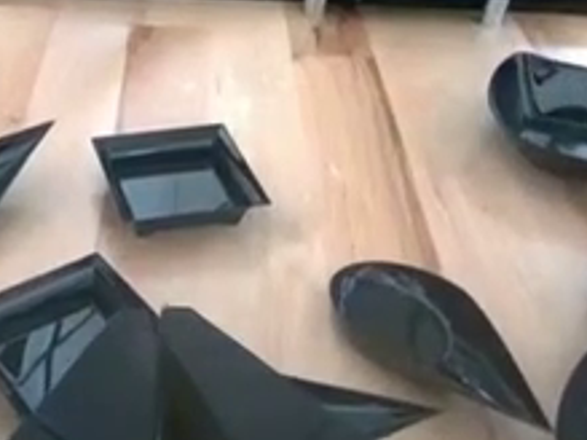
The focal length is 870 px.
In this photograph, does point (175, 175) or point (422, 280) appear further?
point (175, 175)

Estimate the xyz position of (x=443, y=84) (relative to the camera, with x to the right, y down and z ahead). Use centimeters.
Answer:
(7.5, -7.2, 49.1)

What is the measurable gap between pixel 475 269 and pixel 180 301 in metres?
0.120

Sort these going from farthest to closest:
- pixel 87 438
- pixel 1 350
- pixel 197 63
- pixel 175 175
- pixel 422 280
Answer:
1. pixel 197 63
2. pixel 175 175
3. pixel 422 280
4. pixel 1 350
5. pixel 87 438

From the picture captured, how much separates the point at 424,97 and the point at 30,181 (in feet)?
0.701

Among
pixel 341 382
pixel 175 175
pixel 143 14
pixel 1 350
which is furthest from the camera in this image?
pixel 143 14

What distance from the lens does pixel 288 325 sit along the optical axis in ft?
1.082

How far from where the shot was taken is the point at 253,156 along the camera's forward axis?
415 millimetres

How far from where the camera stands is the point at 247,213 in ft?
1.243

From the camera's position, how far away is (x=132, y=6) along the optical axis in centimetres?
52.4

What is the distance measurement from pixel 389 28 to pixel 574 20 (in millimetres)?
115

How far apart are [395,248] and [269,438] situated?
1.004 ft

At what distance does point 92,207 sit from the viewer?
0.366 m

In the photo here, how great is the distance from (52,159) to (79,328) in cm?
11.7

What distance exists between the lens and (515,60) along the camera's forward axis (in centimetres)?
46.7

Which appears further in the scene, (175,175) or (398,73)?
(398,73)

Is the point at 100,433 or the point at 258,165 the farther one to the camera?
the point at 258,165

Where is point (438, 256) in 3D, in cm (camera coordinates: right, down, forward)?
(5.5, 1.4, 37.7)

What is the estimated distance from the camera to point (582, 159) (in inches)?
16.48

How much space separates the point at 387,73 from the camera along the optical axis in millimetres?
495

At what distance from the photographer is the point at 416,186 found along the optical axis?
41.3 centimetres

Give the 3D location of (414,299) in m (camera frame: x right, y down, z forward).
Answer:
(0.041, 0.029, 0.336)

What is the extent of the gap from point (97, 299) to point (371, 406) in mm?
102
